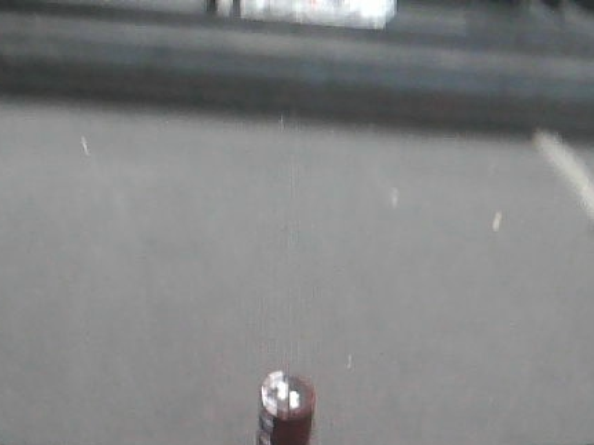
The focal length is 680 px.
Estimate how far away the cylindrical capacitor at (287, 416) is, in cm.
37.2
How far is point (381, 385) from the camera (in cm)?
44.0
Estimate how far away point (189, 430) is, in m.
0.396
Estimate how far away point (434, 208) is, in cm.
63.2
